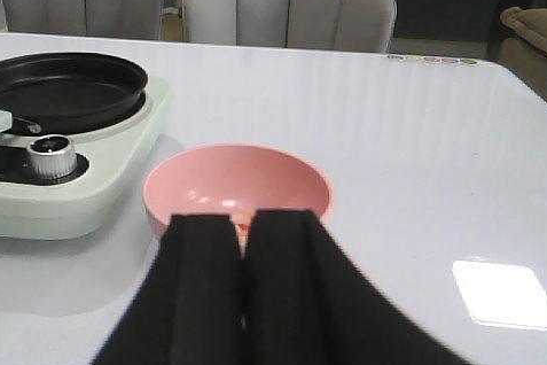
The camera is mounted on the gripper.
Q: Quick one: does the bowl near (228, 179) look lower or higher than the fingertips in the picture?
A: higher
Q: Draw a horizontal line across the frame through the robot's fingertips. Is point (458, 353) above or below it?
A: below
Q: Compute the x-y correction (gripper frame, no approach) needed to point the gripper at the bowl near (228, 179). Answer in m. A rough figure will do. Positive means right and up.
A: -0.01, -0.14
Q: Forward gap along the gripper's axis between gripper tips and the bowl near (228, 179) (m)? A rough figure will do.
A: 0.29
